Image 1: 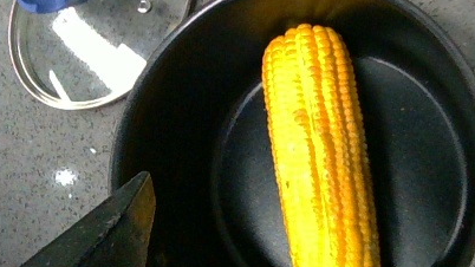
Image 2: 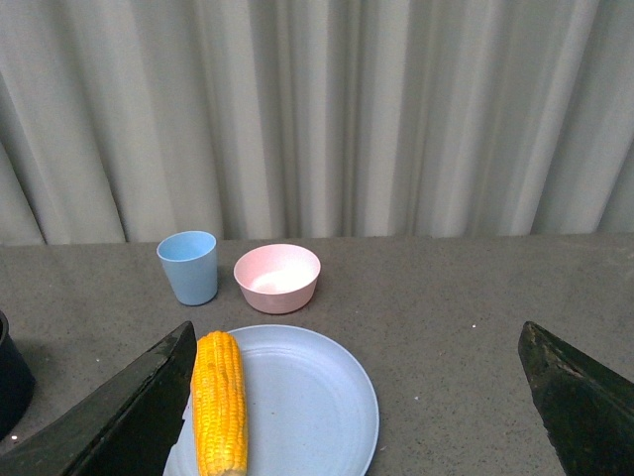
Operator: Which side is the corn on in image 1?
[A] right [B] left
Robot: A
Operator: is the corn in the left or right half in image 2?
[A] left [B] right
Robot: A
